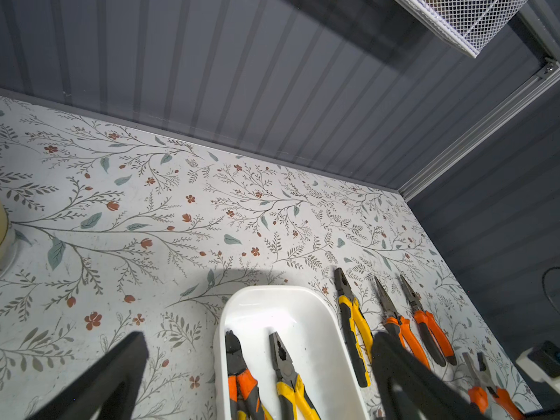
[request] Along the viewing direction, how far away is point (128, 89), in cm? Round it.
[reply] The camera sees point (128, 89) at a depth of 42 centimeters.
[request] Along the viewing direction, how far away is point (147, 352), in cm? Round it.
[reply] The camera sees point (147, 352) at a depth of 9 centimeters.
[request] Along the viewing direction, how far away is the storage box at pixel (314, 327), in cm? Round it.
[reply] The camera sees the storage box at pixel (314, 327) at a depth of 34 centimeters.
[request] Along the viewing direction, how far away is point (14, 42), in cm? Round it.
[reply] The camera sees point (14, 42) at a depth of 32 centimeters.
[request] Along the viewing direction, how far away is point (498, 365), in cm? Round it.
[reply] The camera sees point (498, 365) at a depth of 55 centimeters.
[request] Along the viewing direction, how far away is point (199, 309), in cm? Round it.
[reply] The camera sees point (199, 309) at a depth of 31 centimeters.
